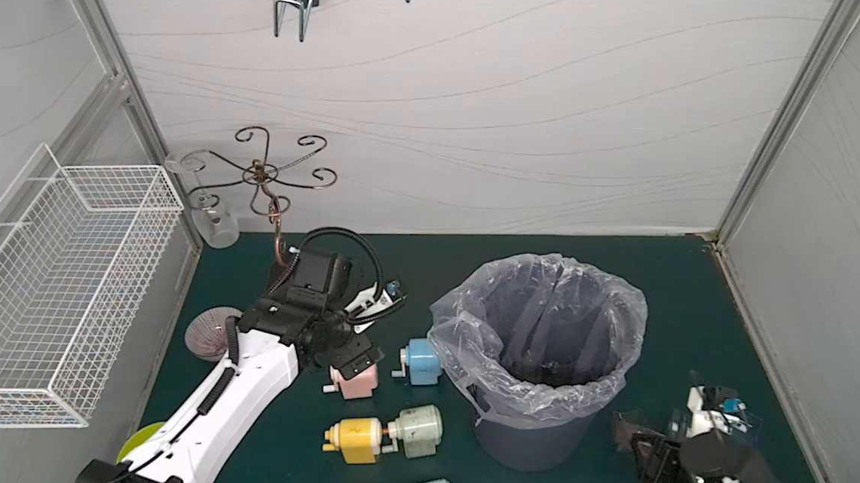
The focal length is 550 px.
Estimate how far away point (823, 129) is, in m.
0.95
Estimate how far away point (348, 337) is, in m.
0.75
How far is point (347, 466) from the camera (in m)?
0.90
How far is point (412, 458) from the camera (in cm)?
90.3
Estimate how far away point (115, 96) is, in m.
0.91
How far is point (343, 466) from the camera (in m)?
0.90
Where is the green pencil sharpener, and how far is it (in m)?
(420, 429), 0.859 m
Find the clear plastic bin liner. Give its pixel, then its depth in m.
(527, 338), 0.876 m
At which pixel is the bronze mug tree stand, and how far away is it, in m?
(267, 179), 0.889 m
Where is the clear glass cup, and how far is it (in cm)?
(211, 219), 99.2 cm
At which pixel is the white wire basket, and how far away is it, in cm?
(29, 326), 69.6 cm
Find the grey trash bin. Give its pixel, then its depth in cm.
(546, 449), 90.0 cm
